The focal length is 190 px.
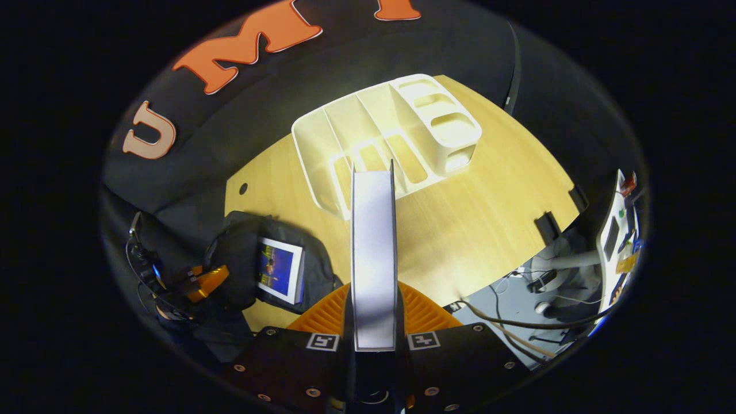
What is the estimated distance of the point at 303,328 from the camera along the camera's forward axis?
0.076 m

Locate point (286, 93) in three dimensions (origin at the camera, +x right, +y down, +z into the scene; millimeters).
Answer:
(-251, -411, 413)

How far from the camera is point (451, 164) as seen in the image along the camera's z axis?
337 mm

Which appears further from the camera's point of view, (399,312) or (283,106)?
(283,106)

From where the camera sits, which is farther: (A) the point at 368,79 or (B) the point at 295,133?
(A) the point at 368,79

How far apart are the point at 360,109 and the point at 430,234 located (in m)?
0.348

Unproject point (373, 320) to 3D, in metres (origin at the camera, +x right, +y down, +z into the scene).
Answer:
(0.003, 0.089, 0.114)

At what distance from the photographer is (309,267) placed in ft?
1.281

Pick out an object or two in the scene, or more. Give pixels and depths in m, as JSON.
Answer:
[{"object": "bag", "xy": [241, 259], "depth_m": 0.330}]

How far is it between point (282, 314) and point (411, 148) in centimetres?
63.1

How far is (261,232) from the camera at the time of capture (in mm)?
451

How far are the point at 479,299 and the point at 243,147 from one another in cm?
138.8

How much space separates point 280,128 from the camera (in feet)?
1.837

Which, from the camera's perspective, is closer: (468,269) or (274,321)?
(468,269)

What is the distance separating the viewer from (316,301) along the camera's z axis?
37.7 centimetres

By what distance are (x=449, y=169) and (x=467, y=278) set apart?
25.2 cm

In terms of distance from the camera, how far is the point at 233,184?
0.659m

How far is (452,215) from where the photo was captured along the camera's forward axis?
35.5 cm
